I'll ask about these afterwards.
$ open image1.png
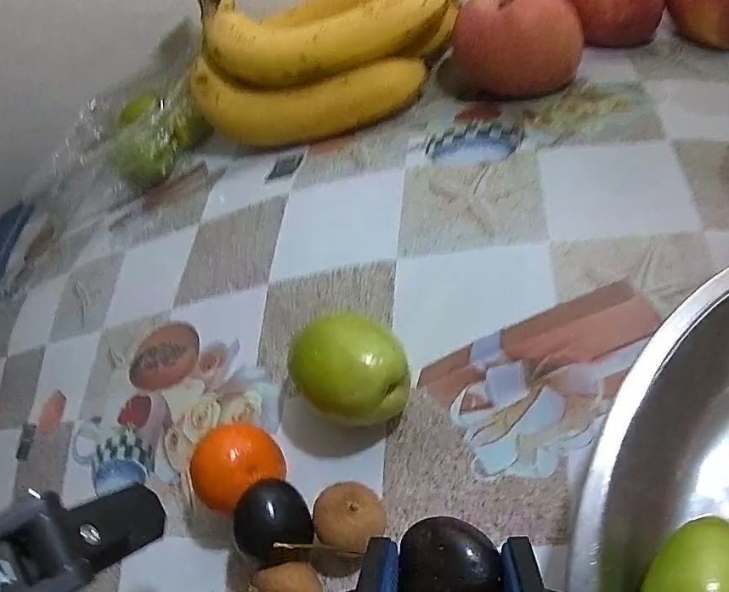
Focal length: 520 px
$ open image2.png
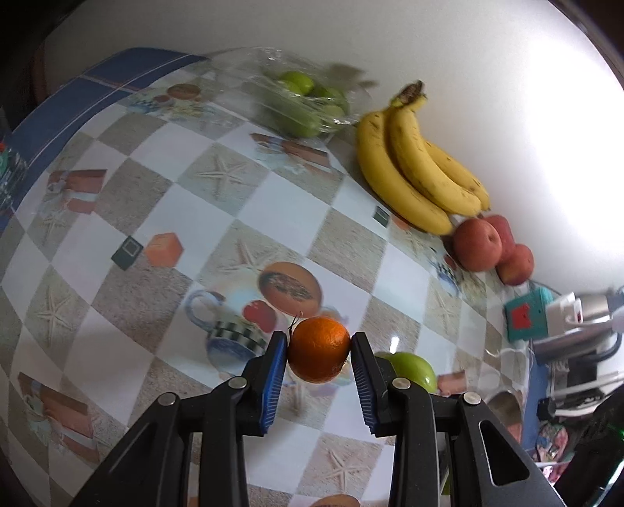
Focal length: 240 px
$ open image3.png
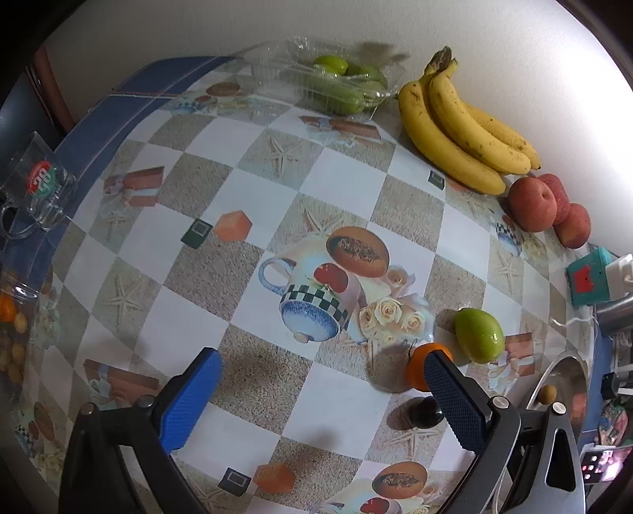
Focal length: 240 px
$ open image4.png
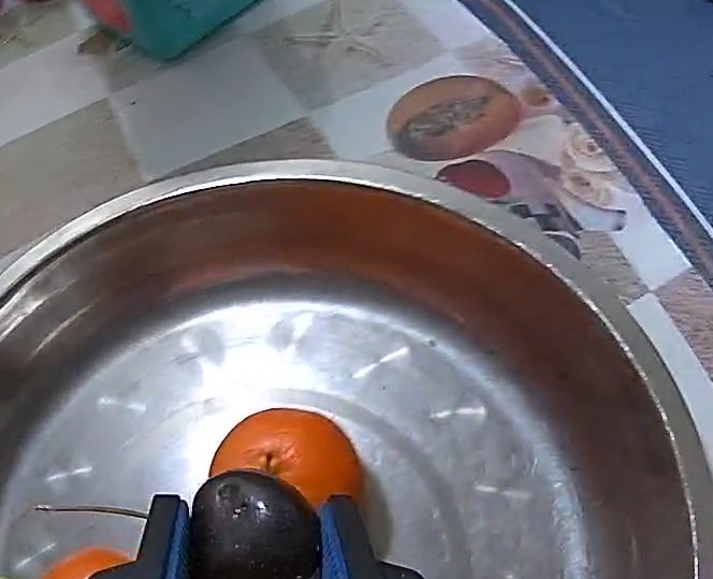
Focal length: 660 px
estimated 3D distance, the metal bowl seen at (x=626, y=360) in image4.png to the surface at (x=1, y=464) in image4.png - 18.8 centimeters
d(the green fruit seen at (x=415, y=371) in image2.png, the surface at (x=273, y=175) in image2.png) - 21.2 centimeters
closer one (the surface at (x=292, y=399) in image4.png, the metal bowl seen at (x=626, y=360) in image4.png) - The metal bowl seen at (x=626, y=360) in image4.png
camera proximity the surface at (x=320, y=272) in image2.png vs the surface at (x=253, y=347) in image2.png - The surface at (x=253, y=347) in image2.png
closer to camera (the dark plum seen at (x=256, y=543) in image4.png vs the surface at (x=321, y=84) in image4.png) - The dark plum seen at (x=256, y=543) in image4.png
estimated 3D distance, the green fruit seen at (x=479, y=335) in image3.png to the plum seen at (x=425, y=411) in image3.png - 7.1 centimeters
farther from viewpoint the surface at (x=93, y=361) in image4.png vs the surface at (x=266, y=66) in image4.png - The surface at (x=266, y=66) in image4.png
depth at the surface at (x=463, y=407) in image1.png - 18.7 centimeters
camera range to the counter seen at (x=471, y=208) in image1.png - 24.0 centimeters
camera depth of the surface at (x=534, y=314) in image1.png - 19.6 centimeters
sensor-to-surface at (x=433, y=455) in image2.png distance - 4.2 centimeters
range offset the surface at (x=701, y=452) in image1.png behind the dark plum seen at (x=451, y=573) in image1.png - 3.3 centimeters
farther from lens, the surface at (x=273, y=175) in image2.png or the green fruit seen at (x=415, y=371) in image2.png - The surface at (x=273, y=175) in image2.png
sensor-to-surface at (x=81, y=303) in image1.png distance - 34.1 centimeters
